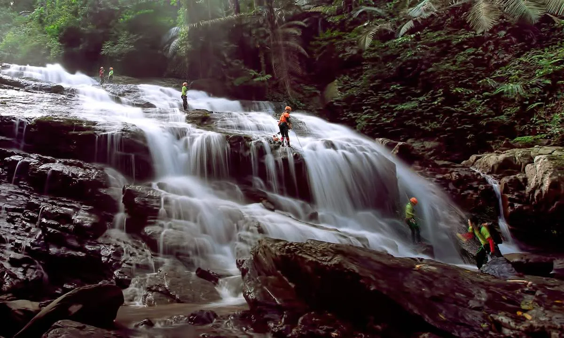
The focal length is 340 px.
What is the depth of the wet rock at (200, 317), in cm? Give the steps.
Endpoints: (187, 321), (217, 314)
Physical size ≈ 38.6 cm
Apparent size = √((217 - 187)² + (321 - 314)²) = 31 px
Distance = focal length · physical size / apparent size = 340 · 38.6 / 31 = 423.4 cm
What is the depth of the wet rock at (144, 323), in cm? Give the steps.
Endpoints: (133, 325), (154, 324)
Physical size ≈ 25.2 cm
Apparent size = √((154 - 133)² + (325 - 324)²) = 21 px
Distance = focal length · physical size / apparent size = 340 · 25.2 / 21 = 408.0 cm
